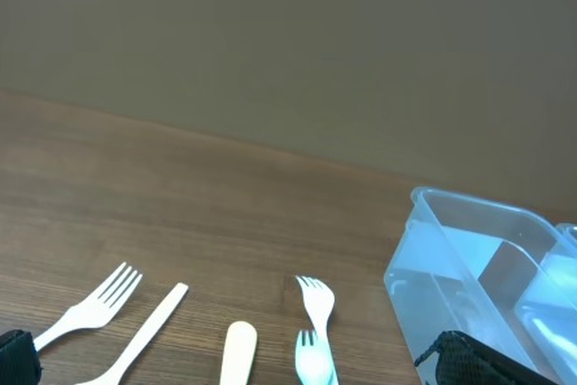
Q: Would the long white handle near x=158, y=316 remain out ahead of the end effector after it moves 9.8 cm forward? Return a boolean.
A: True
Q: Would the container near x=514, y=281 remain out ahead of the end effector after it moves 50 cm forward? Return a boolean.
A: False
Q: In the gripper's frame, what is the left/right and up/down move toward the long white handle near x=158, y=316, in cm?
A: Move the gripper 5.9 cm to the left and 14.1 cm down.
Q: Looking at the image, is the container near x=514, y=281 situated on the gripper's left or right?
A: Right, I think.
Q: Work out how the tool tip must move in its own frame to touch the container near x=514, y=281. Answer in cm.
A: The fingertips will meet the container near x=514, y=281 after a gripper-frame move of 26.5 cm to the right, 17.3 cm down and 25.9 cm forward.
